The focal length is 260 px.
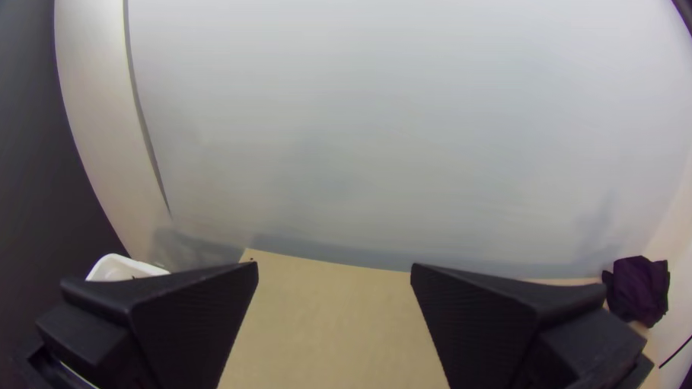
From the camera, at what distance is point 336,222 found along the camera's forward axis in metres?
0.640

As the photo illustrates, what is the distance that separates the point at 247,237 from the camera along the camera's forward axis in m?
0.738

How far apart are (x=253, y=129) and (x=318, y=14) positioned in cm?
28.3

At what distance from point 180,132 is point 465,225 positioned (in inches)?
29.61

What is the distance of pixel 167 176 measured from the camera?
0.670m

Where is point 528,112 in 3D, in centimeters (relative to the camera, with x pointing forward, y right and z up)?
(40.6, 36.0, 16.3)

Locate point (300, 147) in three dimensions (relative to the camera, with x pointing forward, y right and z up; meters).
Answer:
(0.546, -0.096, 0.101)

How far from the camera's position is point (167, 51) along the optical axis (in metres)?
0.451

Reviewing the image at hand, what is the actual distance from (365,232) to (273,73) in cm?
42.1

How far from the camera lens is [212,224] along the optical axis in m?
0.741

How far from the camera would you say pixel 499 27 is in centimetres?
33.5

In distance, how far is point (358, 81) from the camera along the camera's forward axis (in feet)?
1.476

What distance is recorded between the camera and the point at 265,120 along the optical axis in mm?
524

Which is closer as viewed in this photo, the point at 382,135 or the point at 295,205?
the point at 382,135

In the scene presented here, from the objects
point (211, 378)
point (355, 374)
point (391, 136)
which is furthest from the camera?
point (391, 136)

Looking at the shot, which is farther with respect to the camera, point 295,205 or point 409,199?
point 295,205

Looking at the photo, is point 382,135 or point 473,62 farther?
point 382,135

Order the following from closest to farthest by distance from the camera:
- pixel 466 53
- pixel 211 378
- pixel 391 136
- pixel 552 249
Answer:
1. pixel 211 378
2. pixel 466 53
3. pixel 391 136
4. pixel 552 249

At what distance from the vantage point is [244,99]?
0.503 m

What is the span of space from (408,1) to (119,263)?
2.765 ft

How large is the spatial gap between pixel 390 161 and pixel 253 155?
0.310 m

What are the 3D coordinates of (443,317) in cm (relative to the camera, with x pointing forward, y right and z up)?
(7.9, 3.4, -4.2)

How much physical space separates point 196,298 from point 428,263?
0.674m
